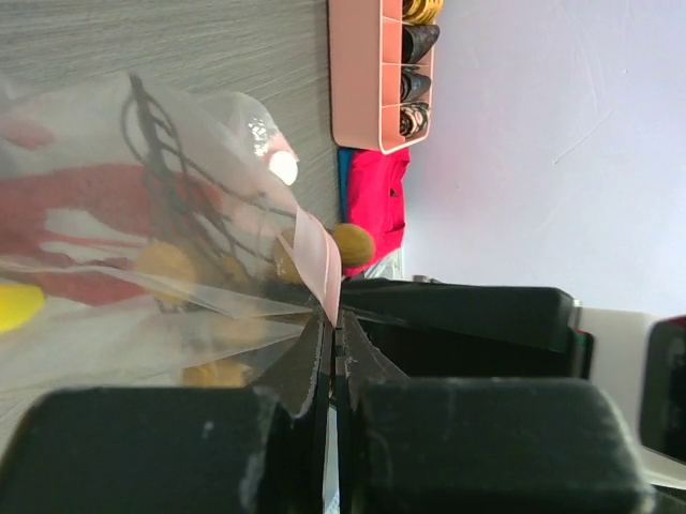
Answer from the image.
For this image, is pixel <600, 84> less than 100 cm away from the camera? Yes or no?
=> yes
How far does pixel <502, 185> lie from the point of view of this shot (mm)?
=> around 810 mm
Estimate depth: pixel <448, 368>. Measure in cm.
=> around 17.1 cm
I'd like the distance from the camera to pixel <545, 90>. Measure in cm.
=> around 69.4 cm
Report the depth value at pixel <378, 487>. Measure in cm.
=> around 3.1 cm
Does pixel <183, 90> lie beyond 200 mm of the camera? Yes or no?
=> yes
